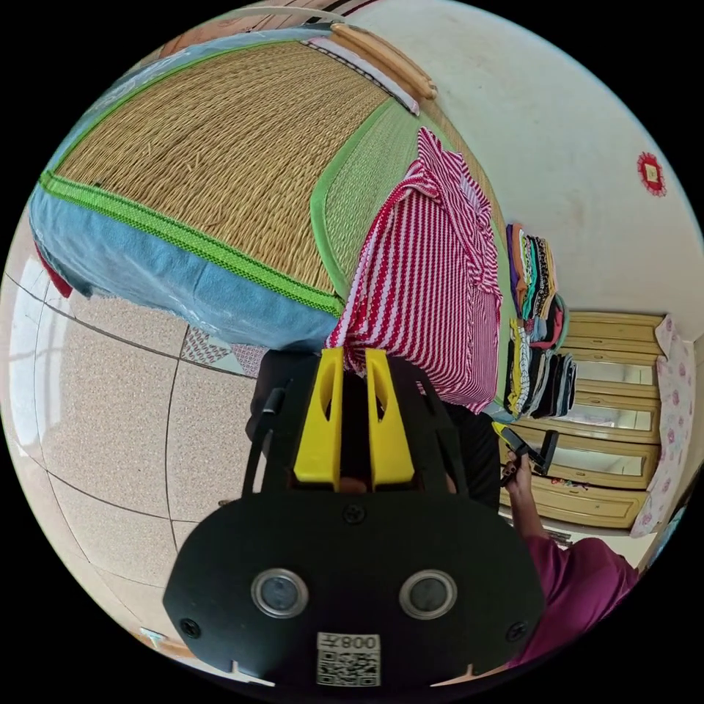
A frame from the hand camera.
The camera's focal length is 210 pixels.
the point at 235,284 → the point at 537,346 length (centimetres) = 227.1
distance camera to the point at 193,372 (centimetres) = 69.4
Euclidean the point at 296,204–the point at 193,372 (centimetres) = 80.7
distant one of the point at 392,270, the point at 260,215 = point at 392,270
the point at 296,204 depth estimate (centimetres) = 19.5
